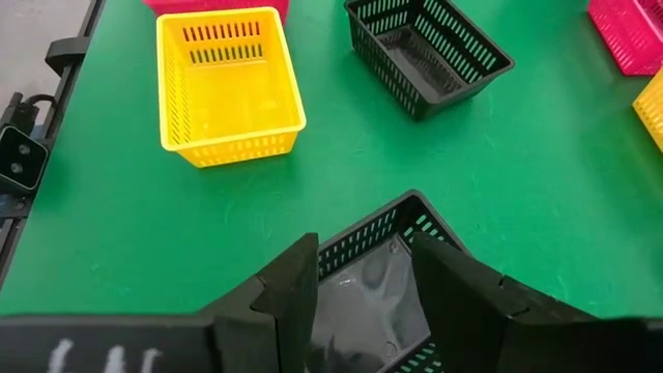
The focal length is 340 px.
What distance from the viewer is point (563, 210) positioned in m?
0.317

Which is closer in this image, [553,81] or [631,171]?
[631,171]

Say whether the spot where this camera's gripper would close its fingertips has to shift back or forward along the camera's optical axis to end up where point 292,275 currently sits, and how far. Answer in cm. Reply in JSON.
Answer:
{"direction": "back", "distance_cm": 3.5}

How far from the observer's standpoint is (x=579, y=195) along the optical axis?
32.5 centimetres

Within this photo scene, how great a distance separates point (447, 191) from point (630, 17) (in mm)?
313

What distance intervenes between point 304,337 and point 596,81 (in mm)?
476

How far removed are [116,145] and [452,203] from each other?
1.044 ft

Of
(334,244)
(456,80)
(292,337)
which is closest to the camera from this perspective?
(292,337)

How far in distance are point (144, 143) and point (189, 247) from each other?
0.378ft

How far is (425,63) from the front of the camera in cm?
38.4

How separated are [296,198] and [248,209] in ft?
0.144

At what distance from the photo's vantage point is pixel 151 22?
1.269 ft

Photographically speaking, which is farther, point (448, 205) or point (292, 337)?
point (448, 205)

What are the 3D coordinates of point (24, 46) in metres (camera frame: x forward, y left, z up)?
(0.391, 0.360, 0.167)

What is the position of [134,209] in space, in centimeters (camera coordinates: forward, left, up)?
(28.8, 17.0, -1.8)

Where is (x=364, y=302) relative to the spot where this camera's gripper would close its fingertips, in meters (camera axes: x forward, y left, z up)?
(0.157, -0.015, -0.071)

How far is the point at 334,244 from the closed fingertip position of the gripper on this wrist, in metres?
0.124

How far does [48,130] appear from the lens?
318 mm

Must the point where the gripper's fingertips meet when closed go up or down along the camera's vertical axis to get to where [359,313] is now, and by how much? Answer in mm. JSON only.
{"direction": "down", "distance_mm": 79}

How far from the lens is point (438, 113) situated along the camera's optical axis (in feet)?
1.147

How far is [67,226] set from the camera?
0.277m

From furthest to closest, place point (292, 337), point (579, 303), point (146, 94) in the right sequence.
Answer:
point (146, 94), point (579, 303), point (292, 337)

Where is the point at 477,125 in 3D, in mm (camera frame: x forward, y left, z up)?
(353, -153, 66)

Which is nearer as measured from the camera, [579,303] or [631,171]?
[579,303]

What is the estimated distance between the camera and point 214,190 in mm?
301

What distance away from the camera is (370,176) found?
1.044 ft

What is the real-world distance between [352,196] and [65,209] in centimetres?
24.7
